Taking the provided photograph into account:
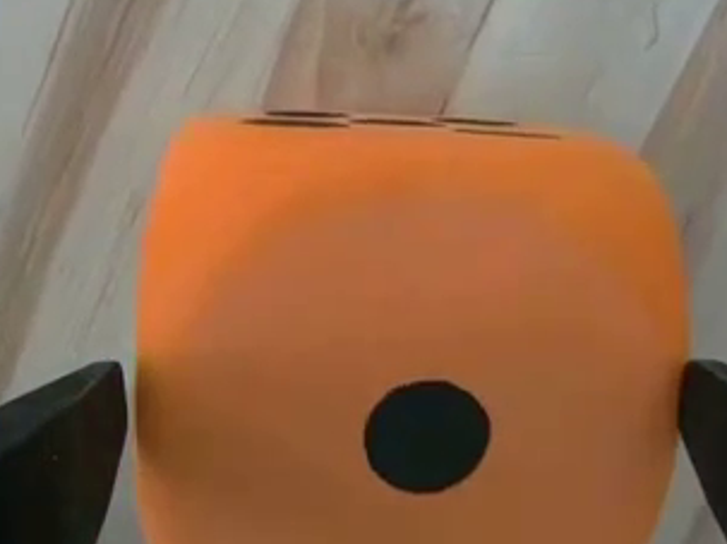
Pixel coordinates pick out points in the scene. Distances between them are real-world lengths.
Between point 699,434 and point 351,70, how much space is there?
105mm

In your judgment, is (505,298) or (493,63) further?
(493,63)

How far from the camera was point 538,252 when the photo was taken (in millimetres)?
103

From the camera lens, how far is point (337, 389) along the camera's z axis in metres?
0.104

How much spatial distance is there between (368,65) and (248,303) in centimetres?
8.7

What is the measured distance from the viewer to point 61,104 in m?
0.169

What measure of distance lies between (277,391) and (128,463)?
104 millimetres

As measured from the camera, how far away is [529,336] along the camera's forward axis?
10.5cm

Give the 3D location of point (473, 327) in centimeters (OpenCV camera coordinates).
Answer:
(1.4, 0.7, 10.4)

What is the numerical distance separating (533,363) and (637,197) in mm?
27

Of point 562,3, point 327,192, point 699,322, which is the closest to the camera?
point 327,192

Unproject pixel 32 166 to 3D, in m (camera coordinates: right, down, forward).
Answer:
(-0.075, -0.024, 0.172)

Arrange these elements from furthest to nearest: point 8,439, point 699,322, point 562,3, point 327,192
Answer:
point 699,322 > point 562,3 > point 327,192 > point 8,439

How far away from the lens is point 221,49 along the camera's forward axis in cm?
16.8

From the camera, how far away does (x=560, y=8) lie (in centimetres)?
17.1

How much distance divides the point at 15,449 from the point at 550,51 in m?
0.141

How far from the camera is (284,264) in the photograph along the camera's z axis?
10.1cm

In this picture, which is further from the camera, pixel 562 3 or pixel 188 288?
pixel 562 3

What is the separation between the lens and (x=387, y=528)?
4.32 inches

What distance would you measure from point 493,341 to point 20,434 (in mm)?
59

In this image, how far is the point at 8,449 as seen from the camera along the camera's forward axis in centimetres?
7.6

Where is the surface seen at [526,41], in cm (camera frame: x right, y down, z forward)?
(3.6, -5.1, 17.3)
